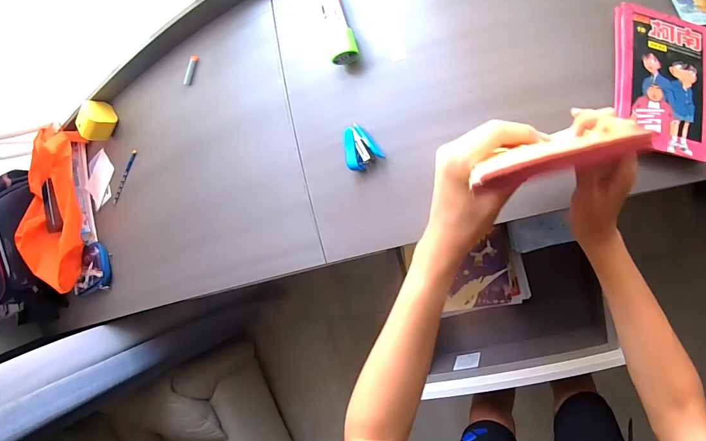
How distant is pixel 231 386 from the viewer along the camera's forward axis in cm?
139.9

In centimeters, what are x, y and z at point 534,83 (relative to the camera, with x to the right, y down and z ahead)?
(23.9, -19.5, 47.7)

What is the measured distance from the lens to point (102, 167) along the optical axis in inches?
31.86

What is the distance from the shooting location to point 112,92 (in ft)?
2.479

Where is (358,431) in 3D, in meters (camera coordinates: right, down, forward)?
(-0.001, 0.218, 0.369)

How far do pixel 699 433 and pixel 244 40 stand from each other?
2.680 ft

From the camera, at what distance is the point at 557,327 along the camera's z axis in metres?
0.702

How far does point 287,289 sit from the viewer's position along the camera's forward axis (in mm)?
1549

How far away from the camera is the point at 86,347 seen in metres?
0.825

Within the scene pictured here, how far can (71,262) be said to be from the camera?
30.68 inches

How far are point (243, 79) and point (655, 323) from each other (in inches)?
26.43

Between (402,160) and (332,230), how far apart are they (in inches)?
5.55

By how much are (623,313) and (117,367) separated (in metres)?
1.054

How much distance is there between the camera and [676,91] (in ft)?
1.103

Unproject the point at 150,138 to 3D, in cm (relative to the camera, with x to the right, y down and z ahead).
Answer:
(-41.8, -17.3, 71.8)

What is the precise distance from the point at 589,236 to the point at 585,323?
46.8 cm

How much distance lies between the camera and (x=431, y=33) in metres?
0.511
